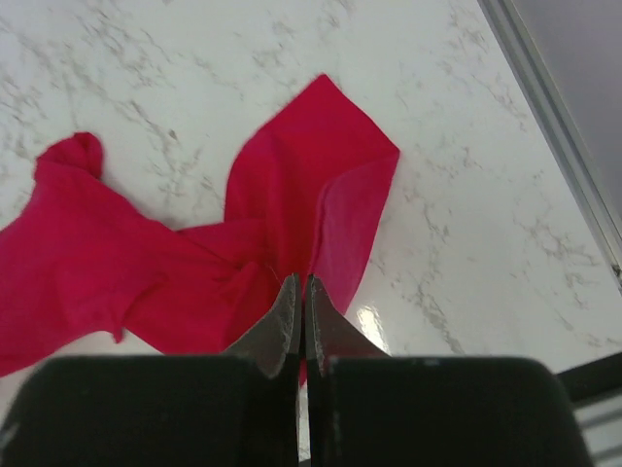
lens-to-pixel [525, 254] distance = 16 inches
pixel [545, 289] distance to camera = 16 inches
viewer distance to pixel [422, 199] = 16 inches
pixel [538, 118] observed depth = 17 inches
